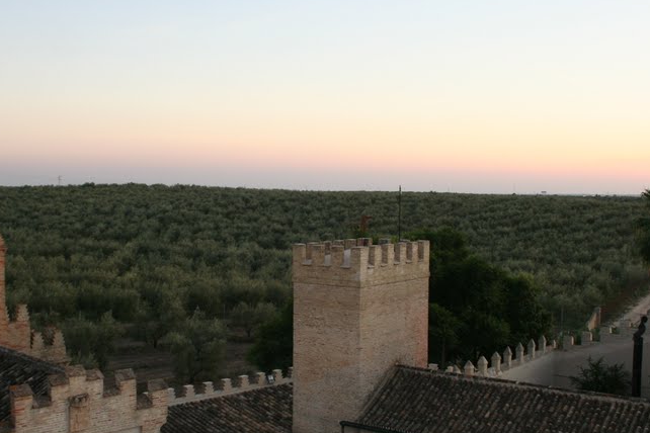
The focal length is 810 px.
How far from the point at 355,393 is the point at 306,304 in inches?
91.8

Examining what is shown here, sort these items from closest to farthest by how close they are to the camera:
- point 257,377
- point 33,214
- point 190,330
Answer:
point 257,377 < point 190,330 < point 33,214

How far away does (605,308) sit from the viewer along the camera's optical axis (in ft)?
143

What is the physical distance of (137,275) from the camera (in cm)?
4651

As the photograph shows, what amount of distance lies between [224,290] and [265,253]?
12.3m

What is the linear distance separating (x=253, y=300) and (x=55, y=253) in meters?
18.5

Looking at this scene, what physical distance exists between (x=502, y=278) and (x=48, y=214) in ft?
175

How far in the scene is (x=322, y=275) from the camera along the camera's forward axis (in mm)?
18391

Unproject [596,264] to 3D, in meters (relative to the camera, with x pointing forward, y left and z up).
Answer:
(51.47, -17.02, -3.04)

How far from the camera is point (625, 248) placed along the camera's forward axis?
56174mm

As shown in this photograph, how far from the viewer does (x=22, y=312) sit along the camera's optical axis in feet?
55.2

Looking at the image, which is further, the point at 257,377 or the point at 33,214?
the point at 33,214

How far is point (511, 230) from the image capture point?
66872 millimetres

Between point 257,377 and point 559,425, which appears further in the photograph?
point 257,377

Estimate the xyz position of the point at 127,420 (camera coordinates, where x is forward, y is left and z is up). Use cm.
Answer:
(1371, 341, -351)

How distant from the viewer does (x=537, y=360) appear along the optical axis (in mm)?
26398

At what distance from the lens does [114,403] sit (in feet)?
44.4

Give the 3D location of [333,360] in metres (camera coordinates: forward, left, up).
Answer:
(18.30, -0.19, -3.28)

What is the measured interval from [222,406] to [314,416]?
2153 millimetres

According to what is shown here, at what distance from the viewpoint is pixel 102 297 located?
4124 cm

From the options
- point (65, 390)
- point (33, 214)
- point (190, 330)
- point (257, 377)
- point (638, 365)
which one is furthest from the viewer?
point (33, 214)

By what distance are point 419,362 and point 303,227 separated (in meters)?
50.1
